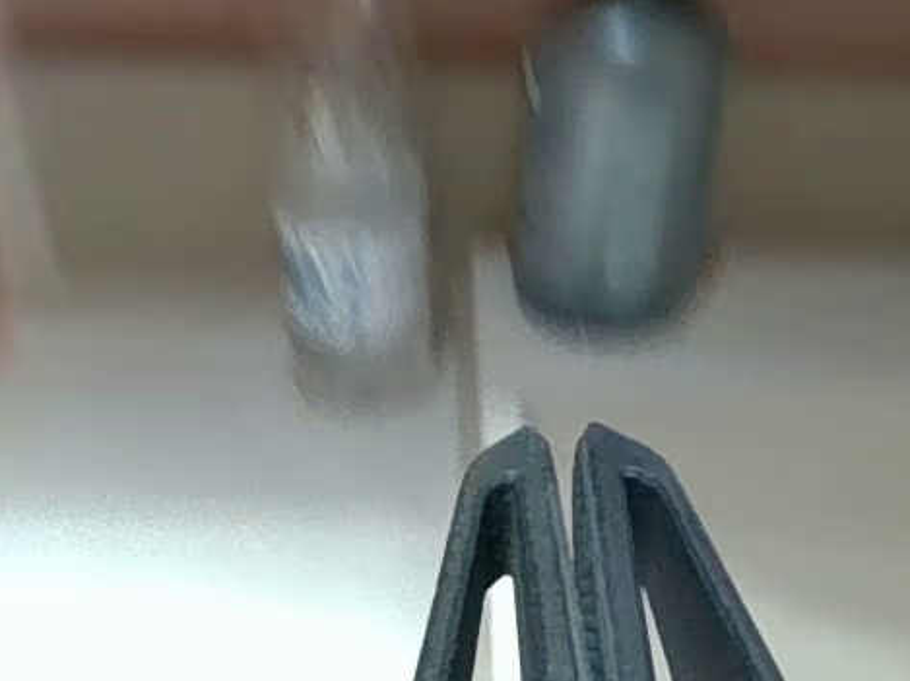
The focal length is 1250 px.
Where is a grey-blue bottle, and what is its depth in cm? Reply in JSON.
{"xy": [625, 66], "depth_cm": 44.6}
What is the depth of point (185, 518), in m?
0.509
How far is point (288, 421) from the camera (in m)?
0.563
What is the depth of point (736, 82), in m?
0.537
